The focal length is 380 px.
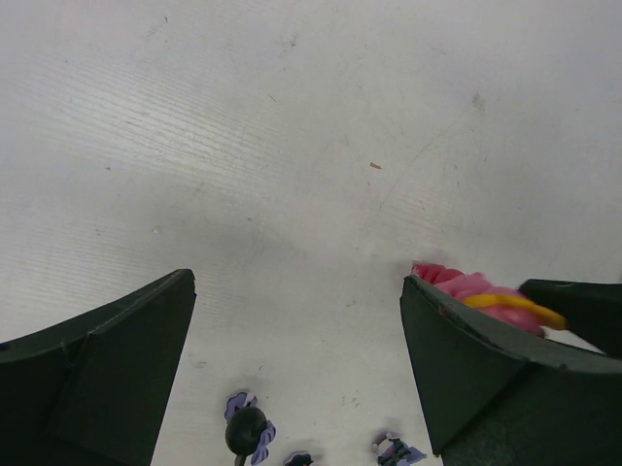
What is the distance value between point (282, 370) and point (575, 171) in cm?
39.7

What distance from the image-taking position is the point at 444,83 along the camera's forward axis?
359 millimetres

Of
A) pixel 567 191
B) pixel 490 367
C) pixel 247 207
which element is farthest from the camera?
pixel 567 191

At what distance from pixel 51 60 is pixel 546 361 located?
0.318 m

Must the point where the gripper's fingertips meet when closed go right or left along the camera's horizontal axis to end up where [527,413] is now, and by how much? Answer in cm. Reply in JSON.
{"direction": "right", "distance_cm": 4.2}

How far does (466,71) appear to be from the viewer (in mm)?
366

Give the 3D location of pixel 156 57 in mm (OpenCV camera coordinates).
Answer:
(-110, -130, 275)

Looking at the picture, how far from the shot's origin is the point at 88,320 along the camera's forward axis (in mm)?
93

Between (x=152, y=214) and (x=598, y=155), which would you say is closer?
(x=152, y=214)

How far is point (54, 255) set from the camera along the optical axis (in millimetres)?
273

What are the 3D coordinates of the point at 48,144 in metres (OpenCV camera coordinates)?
(-0.180, -0.064, 0.261)

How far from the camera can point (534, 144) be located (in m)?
0.409

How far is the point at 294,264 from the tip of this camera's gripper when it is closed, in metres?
0.188

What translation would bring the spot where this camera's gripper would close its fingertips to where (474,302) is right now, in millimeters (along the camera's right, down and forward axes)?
(94, 18, 54)

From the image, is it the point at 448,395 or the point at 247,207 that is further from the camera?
the point at 247,207

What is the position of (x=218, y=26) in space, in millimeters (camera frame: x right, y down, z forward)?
(-68, -159, 285)

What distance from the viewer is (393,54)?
337mm

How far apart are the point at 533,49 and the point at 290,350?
0.389 m

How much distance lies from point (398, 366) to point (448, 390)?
31.7cm

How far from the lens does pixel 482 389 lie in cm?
8.0

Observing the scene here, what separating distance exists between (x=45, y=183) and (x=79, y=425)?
9.61 inches

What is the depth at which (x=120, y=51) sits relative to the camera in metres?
0.266

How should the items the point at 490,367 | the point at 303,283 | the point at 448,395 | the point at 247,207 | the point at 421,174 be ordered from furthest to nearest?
the point at 421,174
the point at 303,283
the point at 247,207
the point at 448,395
the point at 490,367

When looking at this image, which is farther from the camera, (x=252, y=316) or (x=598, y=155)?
(x=598, y=155)

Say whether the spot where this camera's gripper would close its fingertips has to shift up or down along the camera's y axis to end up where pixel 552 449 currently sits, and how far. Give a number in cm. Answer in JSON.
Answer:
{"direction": "down", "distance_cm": 1.7}

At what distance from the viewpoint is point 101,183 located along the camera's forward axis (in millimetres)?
276

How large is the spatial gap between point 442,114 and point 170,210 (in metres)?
0.263
